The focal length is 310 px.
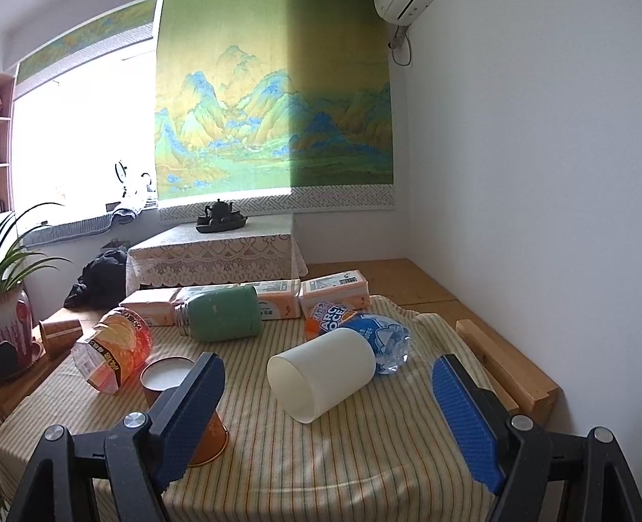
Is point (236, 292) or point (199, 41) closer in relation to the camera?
point (236, 292)

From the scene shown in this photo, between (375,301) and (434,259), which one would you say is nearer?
(375,301)

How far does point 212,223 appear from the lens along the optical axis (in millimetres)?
1321

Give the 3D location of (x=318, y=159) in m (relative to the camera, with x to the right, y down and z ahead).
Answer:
(-0.013, -0.588, 1.745)

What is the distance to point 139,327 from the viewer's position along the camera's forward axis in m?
0.351

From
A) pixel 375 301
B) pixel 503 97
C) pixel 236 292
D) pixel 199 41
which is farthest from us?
pixel 199 41

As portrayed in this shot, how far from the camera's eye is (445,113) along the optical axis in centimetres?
122.9

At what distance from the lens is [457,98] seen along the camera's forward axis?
3.599 ft

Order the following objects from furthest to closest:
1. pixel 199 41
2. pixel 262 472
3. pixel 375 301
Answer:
pixel 199 41 → pixel 375 301 → pixel 262 472

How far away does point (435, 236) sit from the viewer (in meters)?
1.494

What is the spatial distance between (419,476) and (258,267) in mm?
1037

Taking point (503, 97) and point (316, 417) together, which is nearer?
point (316, 417)

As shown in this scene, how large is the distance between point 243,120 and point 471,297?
150.7 cm

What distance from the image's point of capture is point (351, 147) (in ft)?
5.707

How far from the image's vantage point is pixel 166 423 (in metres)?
0.067

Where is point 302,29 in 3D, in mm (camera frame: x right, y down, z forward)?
(-117, -1392, 1505)

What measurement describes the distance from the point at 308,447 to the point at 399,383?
12.7 centimetres

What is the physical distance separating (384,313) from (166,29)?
211.6 cm

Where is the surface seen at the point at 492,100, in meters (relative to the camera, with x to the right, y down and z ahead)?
(0.590, -0.563, 0.865)

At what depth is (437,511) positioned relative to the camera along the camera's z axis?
0.571 feet

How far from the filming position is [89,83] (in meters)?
1.978

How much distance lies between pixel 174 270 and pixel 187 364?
1.030 metres

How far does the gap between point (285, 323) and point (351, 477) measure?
30.9cm
